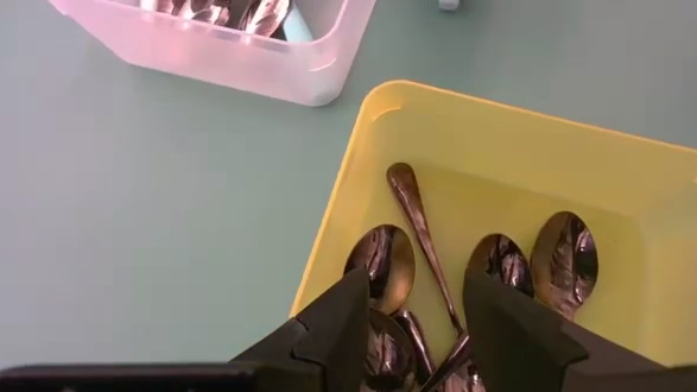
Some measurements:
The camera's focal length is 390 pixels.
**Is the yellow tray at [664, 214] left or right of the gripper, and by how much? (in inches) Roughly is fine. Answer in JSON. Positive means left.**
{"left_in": -6}

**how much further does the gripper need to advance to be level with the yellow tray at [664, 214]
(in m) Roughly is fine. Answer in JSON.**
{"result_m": 0.11}

